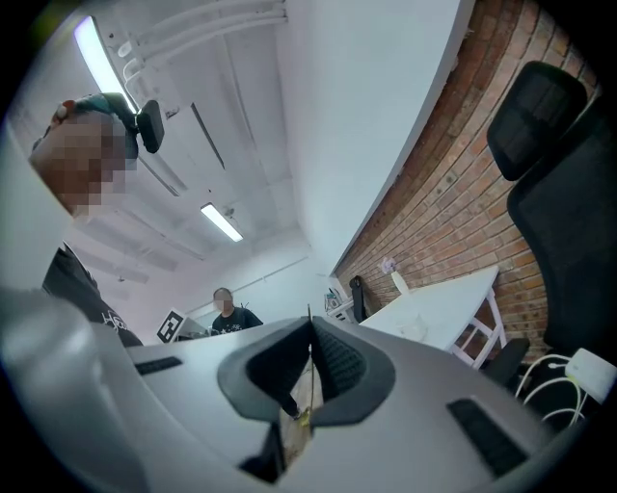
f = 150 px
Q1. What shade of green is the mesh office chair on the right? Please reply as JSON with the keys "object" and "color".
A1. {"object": "mesh office chair", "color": "black, not green"}

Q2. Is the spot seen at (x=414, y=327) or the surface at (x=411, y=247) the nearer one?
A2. the spot seen at (x=414, y=327)

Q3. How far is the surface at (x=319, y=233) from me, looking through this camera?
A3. approximately 8.1 ft

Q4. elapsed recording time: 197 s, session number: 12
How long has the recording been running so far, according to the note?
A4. The recording has been running for 197 seconds.

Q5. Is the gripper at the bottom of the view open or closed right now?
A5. It's partly open

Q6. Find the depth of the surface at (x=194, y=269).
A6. approximately 11.8 ft

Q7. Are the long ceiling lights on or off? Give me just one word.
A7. On

